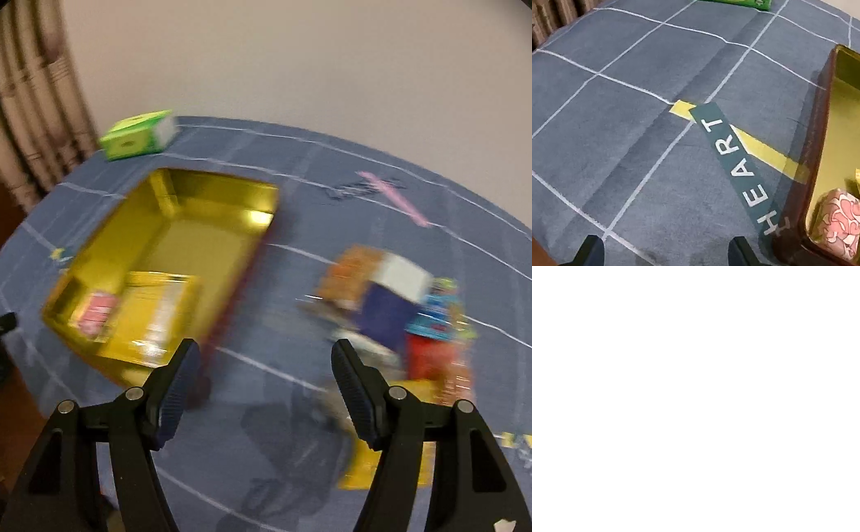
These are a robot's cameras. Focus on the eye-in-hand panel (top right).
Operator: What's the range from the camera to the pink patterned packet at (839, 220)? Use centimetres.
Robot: Estimated at 15.6cm.
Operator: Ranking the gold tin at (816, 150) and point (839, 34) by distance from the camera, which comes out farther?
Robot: Point (839, 34) is more distant.
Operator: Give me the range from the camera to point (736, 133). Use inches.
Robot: The depth is 8.7in.
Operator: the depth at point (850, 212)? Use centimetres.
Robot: I'd say 16.0cm.
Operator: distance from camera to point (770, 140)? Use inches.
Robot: The camera is 8.7in from point (770, 140).
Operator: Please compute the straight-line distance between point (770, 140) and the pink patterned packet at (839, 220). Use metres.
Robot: 0.093m
